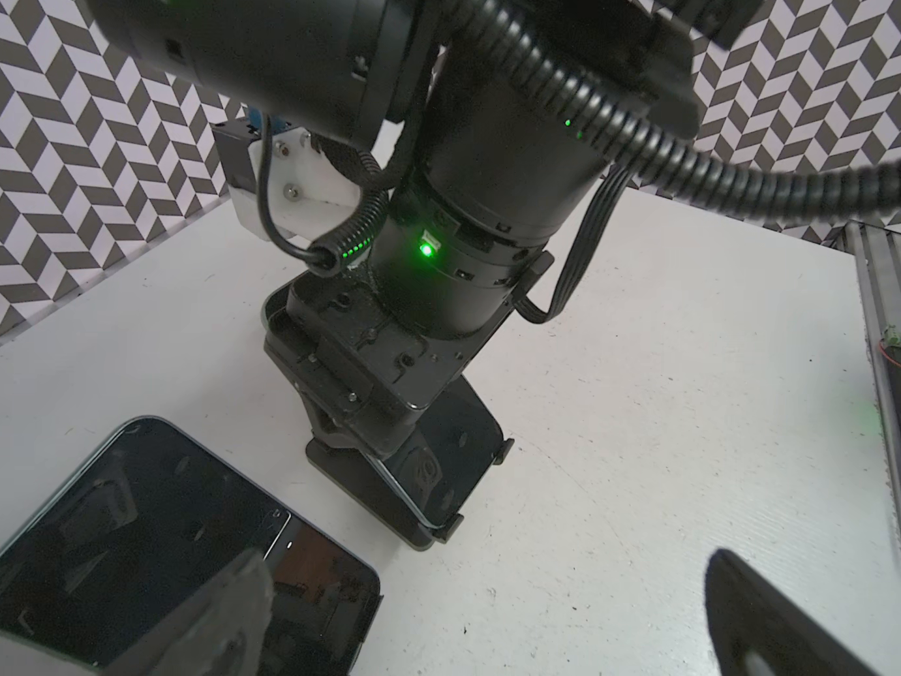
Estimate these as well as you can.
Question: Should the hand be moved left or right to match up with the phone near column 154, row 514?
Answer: left

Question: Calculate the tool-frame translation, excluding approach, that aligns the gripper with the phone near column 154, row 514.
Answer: left by 12.3 centimeters; down by 5.0 centimeters

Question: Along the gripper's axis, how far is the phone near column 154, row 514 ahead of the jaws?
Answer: 5.9 centimeters

